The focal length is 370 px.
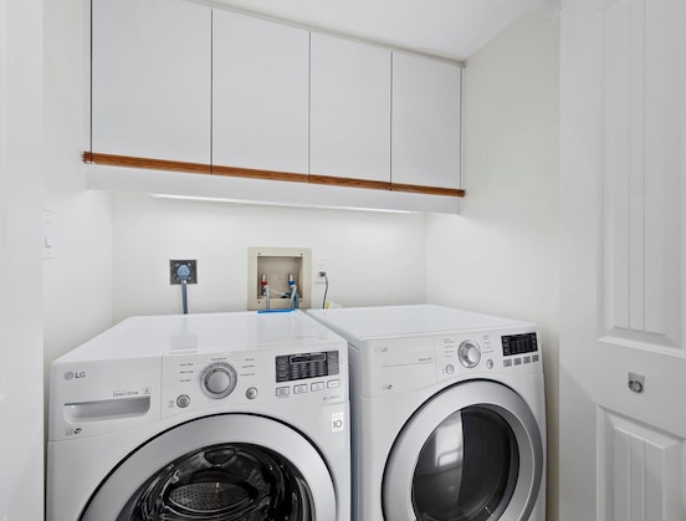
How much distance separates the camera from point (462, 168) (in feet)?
5.64

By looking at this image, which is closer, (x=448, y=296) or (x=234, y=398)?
(x=234, y=398)

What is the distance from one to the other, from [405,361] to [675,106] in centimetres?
90

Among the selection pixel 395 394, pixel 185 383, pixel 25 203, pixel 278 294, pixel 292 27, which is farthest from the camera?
pixel 278 294

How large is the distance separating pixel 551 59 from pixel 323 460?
1.48 m

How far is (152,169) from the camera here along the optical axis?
1.26 meters

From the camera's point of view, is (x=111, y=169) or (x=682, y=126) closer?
(x=682, y=126)

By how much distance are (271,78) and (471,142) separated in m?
0.91

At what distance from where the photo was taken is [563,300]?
46.1 inches

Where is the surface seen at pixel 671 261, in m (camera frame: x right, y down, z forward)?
(0.78, 0.00, 0.88)

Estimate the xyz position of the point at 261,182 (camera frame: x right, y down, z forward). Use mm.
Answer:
(-314, -301, 1415)

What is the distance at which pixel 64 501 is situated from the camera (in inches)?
29.7

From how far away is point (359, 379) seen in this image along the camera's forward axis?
3.31ft

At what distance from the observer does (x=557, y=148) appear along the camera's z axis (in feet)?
4.14

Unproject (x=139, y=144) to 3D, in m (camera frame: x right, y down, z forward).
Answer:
(-0.68, -0.39, 1.23)

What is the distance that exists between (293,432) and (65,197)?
89cm

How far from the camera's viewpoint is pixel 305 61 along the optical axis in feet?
4.73

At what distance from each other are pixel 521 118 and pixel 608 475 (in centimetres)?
120

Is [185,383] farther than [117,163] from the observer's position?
No

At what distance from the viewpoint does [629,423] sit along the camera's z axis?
0.98 m

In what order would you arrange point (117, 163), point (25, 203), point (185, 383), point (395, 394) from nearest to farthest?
point (25, 203) < point (185, 383) < point (395, 394) < point (117, 163)

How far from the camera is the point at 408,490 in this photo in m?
1.00

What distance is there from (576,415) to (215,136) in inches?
58.9
